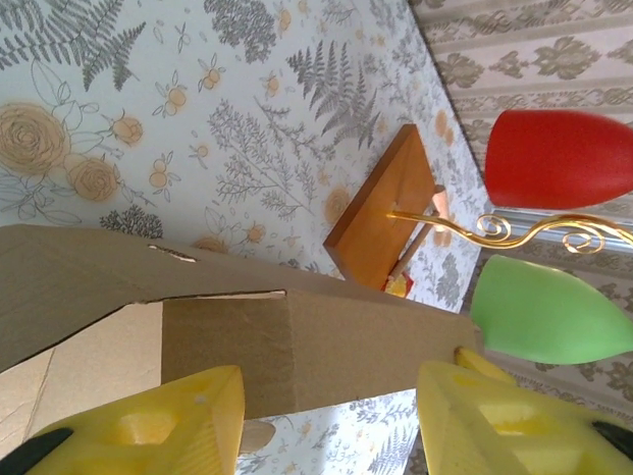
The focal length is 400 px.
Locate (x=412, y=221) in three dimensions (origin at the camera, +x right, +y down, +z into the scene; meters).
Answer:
(0.133, -0.022, 0.550)

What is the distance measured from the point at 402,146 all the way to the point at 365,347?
381 mm

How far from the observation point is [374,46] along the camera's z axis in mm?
452

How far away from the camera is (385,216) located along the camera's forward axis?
497 millimetres

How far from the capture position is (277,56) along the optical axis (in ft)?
1.15

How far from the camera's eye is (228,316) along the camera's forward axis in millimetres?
122

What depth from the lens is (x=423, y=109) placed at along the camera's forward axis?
1.833 ft

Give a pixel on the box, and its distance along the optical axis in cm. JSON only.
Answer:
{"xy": [300, 344], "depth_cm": 13.4}

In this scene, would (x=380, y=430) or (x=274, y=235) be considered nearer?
(x=274, y=235)

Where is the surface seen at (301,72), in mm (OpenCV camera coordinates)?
(-14, -156, 375)

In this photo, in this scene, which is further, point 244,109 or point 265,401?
point 244,109

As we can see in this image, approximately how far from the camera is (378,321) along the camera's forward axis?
0.18 meters

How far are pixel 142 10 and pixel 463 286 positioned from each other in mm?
717

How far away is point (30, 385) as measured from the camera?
22.7cm

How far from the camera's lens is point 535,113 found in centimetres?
30.8

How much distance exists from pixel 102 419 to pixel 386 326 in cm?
13.3

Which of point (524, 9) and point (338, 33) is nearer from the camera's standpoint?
point (338, 33)
